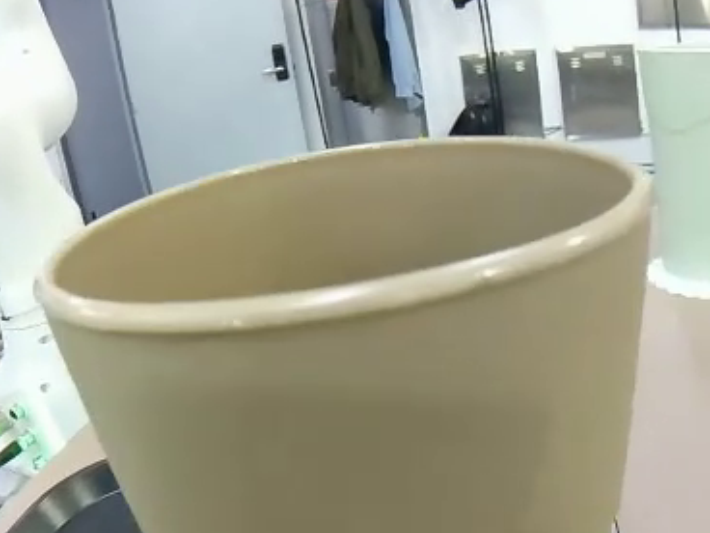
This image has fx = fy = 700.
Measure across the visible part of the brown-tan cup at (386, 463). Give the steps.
Actual size ≈ 6.3 cm
Edges: (110, 459), (621, 467)
Size in pixels = √((621 - 110)² + (467 - 459)²) = 511 px
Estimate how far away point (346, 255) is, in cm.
12.7
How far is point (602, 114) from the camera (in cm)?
349.1
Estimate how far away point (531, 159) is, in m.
0.11
